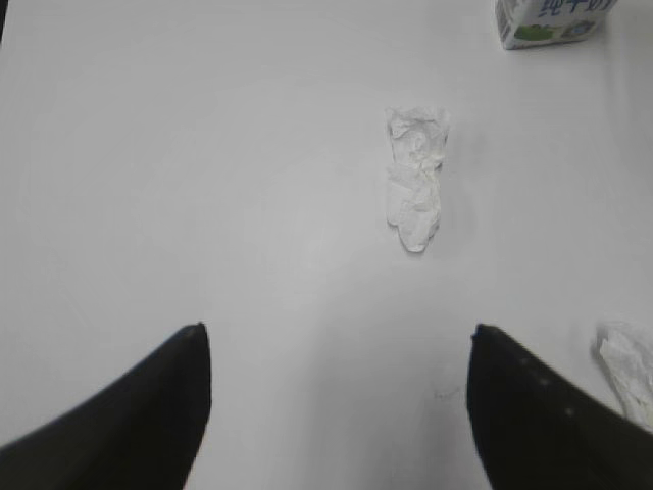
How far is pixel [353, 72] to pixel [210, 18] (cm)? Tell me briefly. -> Straight-line distance, pixel [353, 72] to pixel [210, 18]: 12.1 centimetres.
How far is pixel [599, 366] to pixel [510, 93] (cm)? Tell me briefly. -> Straight-line distance, pixel [599, 366] to pixel [510, 93]: 19.9 centimetres.
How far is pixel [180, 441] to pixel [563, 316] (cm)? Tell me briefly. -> Straight-line distance, pixel [180, 441] to pixel [563, 316]: 30.6 centimetres.
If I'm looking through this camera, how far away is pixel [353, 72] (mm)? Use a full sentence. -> Seen from the camera, pixel [353, 72] lies at a depth of 381 millimetres.
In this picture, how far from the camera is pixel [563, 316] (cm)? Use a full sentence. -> The range from the camera to pixel [563, 316] is 34.1 centimetres.
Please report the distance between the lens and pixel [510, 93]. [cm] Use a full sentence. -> From the viewpoint of this photo, pixel [510, 93] is 37.1 centimetres away.
